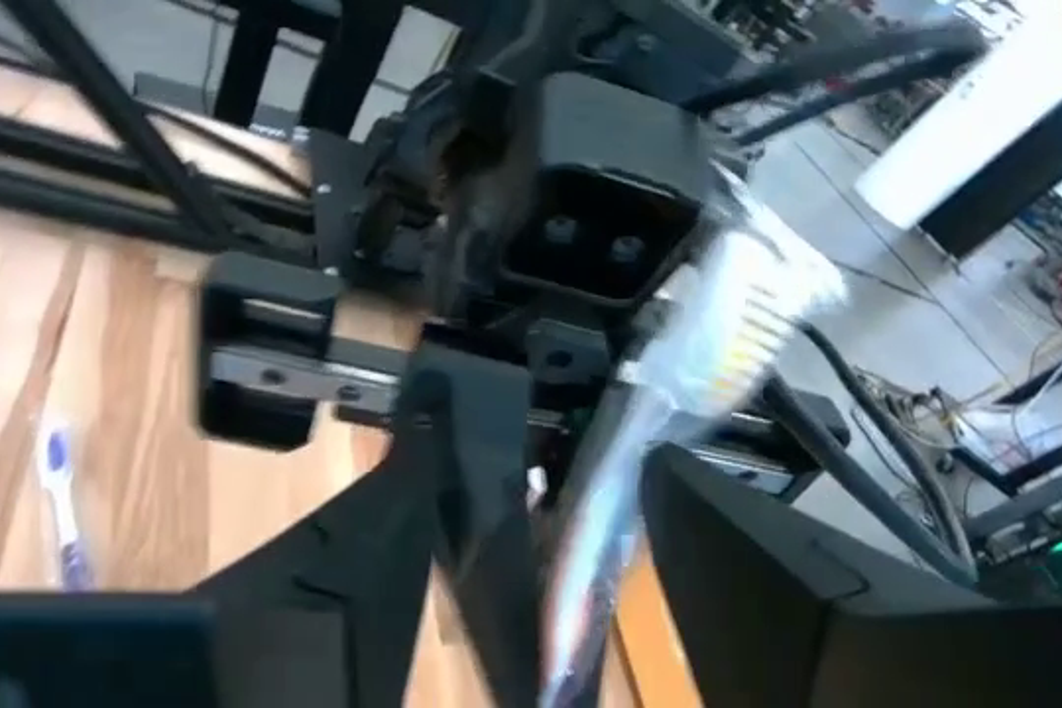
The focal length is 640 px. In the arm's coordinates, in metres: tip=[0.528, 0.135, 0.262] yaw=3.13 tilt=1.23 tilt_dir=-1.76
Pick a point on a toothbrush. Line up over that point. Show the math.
Toothbrush: pixel (54, 461)
Spot straight below the gripper: (456, 560)
Offset right in the image: about -0.130 m
Offset up in the image: about 0.134 m
Image right, in the arm's axes = (cos(yaw), sin(yaw)) = (cos(3.13), sin(3.13)) = (-1.000, 0.012)
Image up, in the arm's axes = (-sin(yaw), cos(yaw)) = (-0.012, -1.000)
Move = offset right * image right + offset up * image up = -0.130 * (-1.000, 0.012) + 0.134 * (-0.012, -1.000) = (0.128, -0.136) m
Target = tip + move = (0.528, 0.135) + (0.128, -0.136) = (0.656, -0.001) m
Length of the move = sqrt(0.128^2 + (-0.136)^2) = 0.187 m
Lined up already (within 0.02 m)? 0.187 >= 0.02, so no
